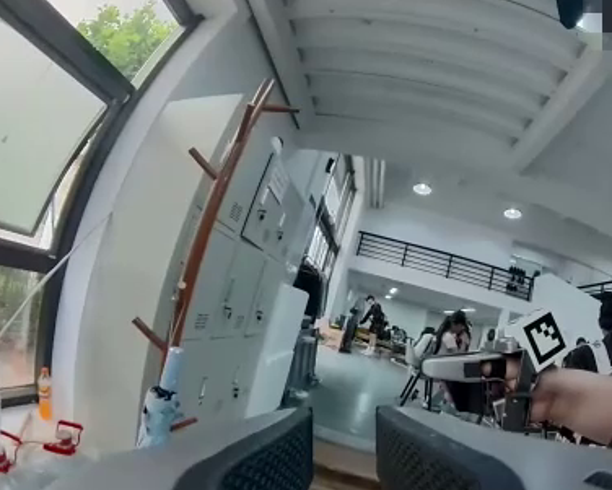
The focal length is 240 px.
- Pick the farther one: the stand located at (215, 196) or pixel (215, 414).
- Looks like pixel (215, 414).
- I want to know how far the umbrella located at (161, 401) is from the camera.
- That's 43.0 cm.
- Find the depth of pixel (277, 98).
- That's 197.6 cm.
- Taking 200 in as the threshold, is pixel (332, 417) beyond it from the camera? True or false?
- false
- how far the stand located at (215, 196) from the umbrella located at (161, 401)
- roughly 46.8 cm
